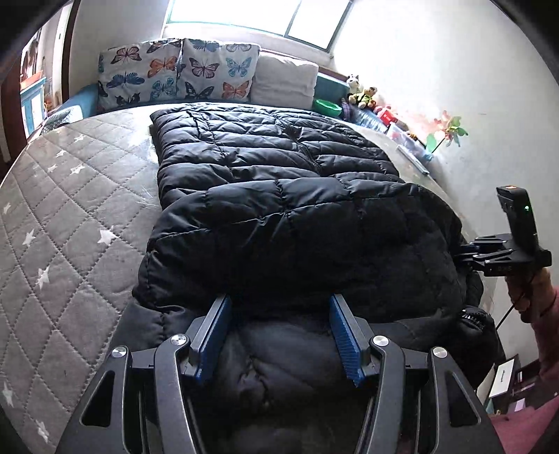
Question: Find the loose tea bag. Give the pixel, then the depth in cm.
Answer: Can't see any loose tea bag.

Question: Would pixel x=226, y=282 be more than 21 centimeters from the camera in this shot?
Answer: No.

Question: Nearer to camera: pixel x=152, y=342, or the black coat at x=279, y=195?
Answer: pixel x=152, y=342

